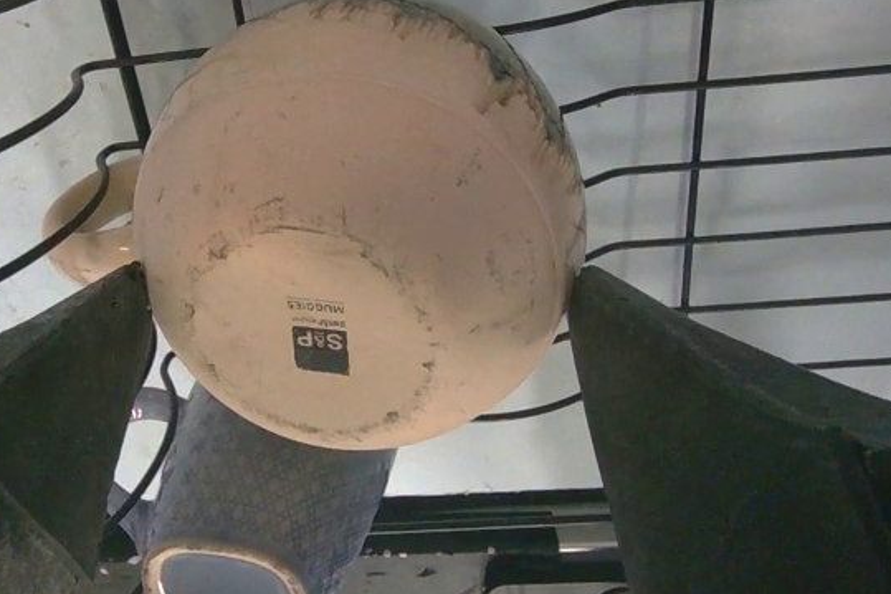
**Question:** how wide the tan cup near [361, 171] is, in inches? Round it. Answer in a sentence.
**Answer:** A grasp on the tan cup near [361, 171] requires a jaw opening of about 3in.

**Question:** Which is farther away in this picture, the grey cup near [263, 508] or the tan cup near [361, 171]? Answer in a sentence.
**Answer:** Between the grey cup near [263, 508] and the tan cup near [361, 171], the more distant from the lens is the grey cup.

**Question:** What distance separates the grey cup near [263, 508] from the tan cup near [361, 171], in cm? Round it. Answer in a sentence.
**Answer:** The vector from the grey cup near [263, 508] to the tan cup near [361, 171] has a length of 10cm.

